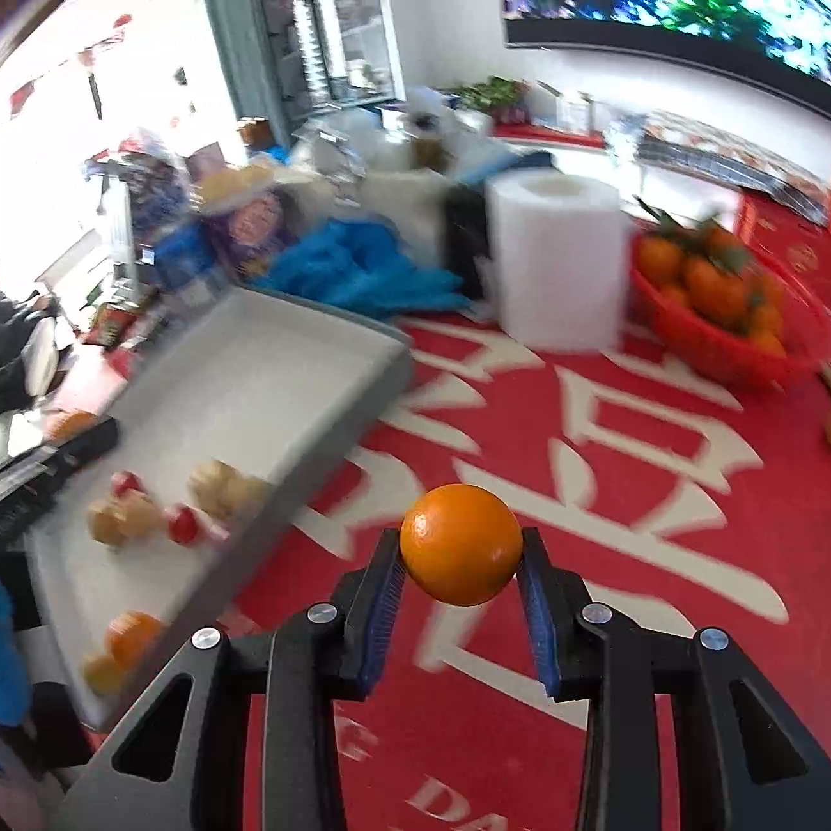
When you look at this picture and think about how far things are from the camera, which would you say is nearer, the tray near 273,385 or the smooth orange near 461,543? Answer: smooth orange
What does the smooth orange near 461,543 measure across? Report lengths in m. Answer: 0.033
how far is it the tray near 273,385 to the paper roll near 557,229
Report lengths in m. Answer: 0.206
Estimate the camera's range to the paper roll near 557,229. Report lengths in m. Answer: 0.179
